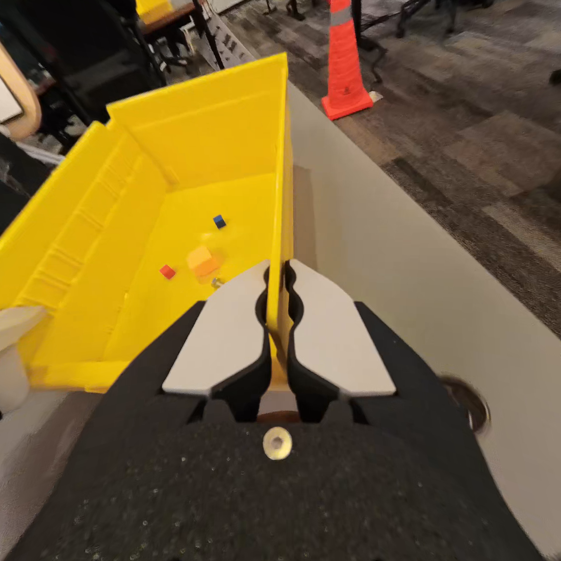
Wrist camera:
The orange-yellow block seen at (203, 262) sits 22.9 centimetres from the camera.
From the lens, the red cube seen at (167, 271) is about 24.6 centimetres away.
The distance between the camera and the orange cone seen at (344, 63) comes out to 141.9 centimetres.
distance from the yellow bin seen at (197, 128) to the red cube seen at (167, 271) is roughly 17.3 centimetres
From the viewpoint of this photo, the yellow bin seen at (197, 128) is 27.7 centimetres away.
